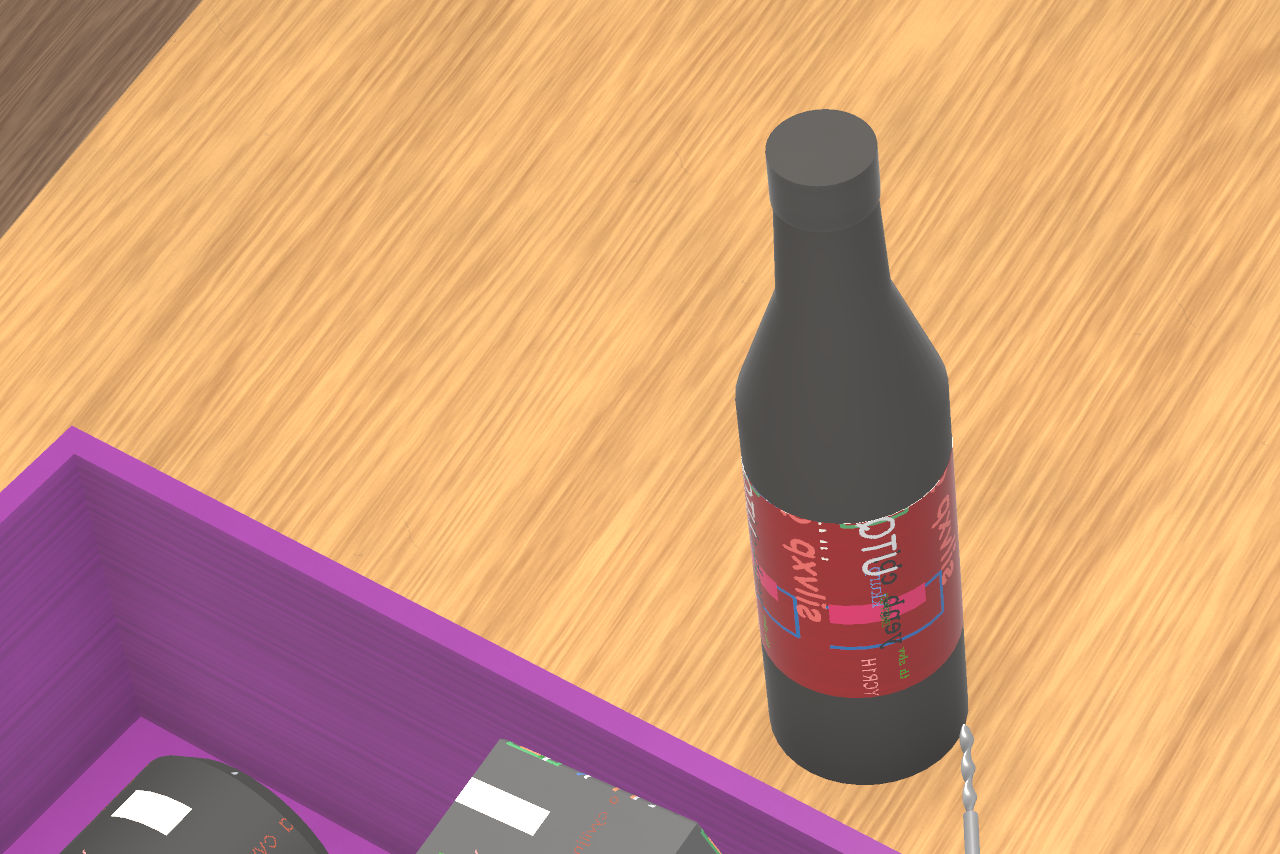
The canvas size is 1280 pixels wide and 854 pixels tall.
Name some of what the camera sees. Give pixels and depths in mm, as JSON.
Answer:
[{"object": "bottle", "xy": [849, 478], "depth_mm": 1336}]

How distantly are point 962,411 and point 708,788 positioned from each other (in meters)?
0.282

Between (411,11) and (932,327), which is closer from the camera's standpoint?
(932,327)

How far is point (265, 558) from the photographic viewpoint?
4.452ft

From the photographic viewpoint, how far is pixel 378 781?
1402 millimetres

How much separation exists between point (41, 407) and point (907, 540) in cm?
34.5

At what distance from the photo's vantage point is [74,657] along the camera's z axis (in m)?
1.430

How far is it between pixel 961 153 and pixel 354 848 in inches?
13.56

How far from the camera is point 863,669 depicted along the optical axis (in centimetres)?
139.5

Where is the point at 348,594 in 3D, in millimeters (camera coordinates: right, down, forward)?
(-81, 47, 1341)

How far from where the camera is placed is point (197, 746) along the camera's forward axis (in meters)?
1.462

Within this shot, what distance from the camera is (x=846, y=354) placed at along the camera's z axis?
1318mm

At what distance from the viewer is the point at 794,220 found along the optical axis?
1.289 m

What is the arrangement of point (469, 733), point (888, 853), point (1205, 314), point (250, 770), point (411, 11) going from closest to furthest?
point (888, 853)
point (469, 733)
point (250, 770)
point (1205, 314)
point (411, 11)

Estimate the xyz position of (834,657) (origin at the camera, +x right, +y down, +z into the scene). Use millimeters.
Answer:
(56, 66, 1392)

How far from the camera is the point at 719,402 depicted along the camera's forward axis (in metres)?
1.547

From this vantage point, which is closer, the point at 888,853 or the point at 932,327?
the point at 888,853

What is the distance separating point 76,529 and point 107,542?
0.038ft
